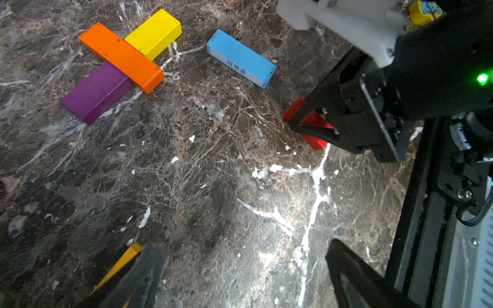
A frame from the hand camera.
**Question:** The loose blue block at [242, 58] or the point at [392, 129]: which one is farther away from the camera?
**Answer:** the loose blue block at [242, 58]

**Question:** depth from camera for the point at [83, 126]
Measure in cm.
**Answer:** about 17.7 centimeters

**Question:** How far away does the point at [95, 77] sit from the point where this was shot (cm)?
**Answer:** about 17.7 centimeters

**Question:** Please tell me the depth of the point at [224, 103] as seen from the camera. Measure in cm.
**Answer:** about 20.9 centimeters

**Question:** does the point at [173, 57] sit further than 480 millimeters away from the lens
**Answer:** nope

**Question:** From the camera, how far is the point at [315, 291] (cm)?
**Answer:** about 17.5 centimeters

